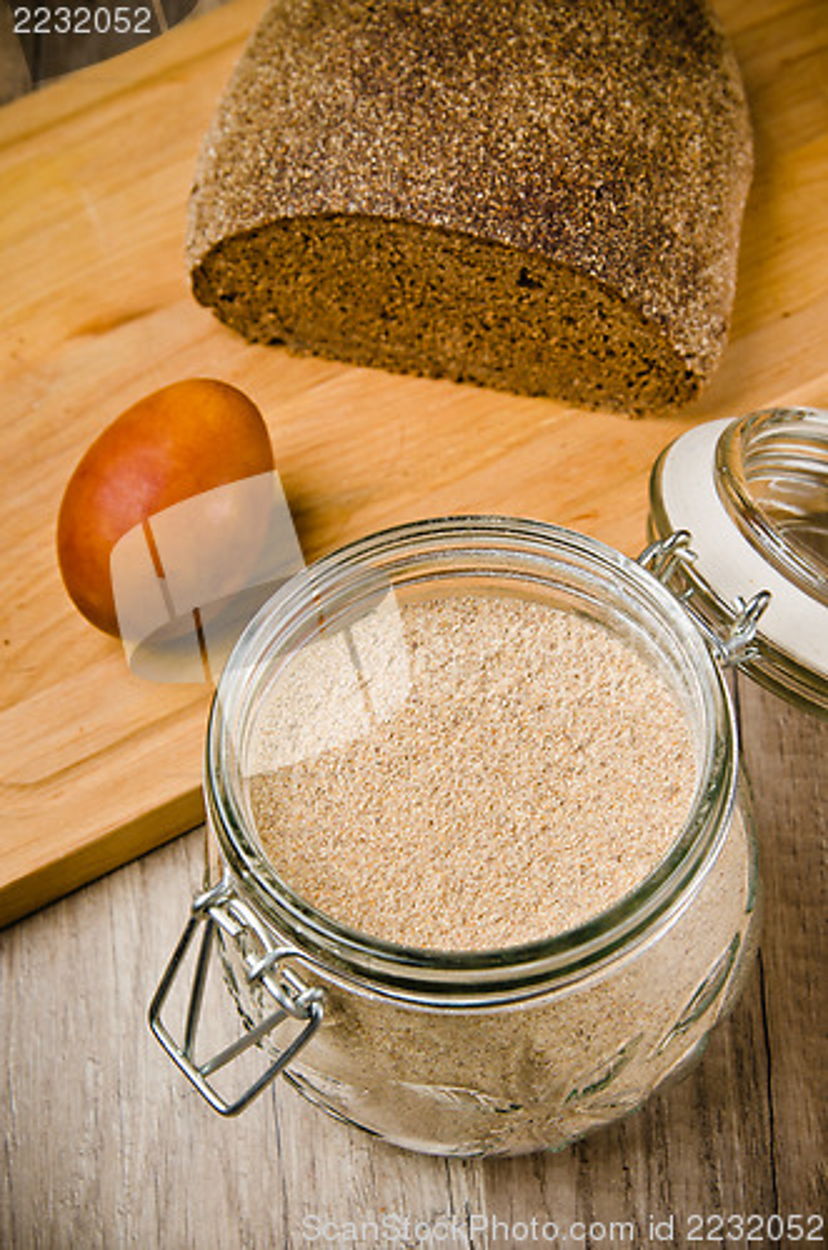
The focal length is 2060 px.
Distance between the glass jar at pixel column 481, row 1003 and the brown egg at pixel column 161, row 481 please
It's about 20.1 cm.
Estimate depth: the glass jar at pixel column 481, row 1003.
The glass jar at pixel column 481, row 1003 sits about 35.9 cm away.
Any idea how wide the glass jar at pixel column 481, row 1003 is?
About 10.5 cm, judging by the image.
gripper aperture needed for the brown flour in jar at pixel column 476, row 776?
Best guess: 8.3 cm.
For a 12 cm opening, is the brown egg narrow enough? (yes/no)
Yes.
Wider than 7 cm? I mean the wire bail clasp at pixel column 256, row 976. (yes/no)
No.
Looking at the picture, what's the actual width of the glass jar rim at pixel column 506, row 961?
I'd put it at 9.5 cm.
